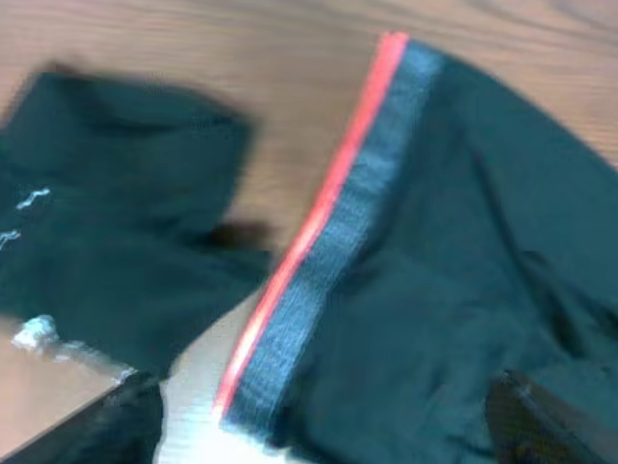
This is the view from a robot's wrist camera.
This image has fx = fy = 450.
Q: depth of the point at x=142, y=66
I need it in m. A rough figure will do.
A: Approximately 0.39 metres.
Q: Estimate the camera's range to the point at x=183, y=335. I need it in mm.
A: About 321 millimetres.
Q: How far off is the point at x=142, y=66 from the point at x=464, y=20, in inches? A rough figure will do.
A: 11 inches or so.
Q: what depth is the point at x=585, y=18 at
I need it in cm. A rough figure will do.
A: About 41 centimetres.
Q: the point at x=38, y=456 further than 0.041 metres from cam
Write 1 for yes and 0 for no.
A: 1
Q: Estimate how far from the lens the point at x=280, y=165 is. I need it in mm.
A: The camera is 382 millimetres from the point at x=280, y=165.
